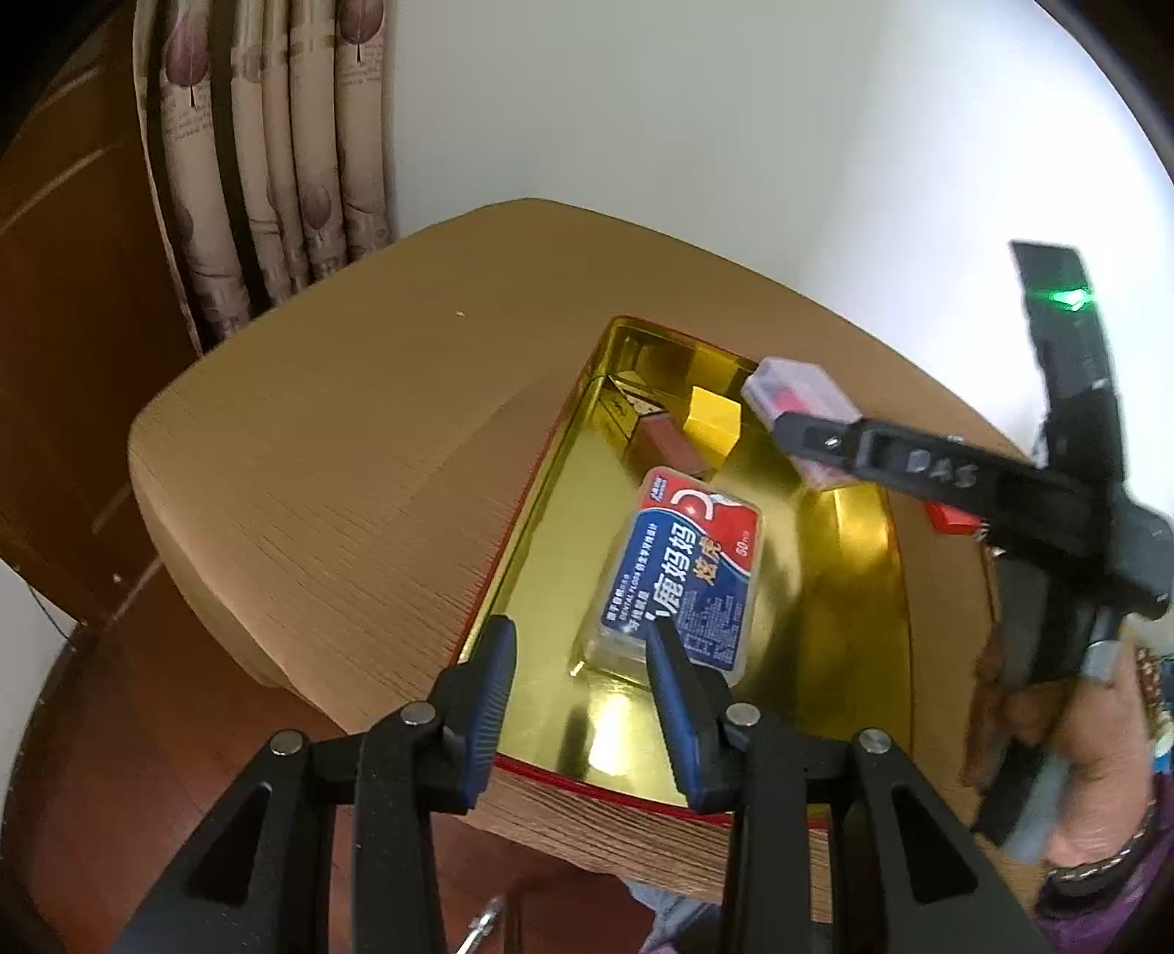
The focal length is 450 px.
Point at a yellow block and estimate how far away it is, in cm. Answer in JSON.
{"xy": [715, 419], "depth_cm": 24.3}
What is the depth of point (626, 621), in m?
0.155
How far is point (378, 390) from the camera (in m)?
0.262
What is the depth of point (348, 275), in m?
0.341
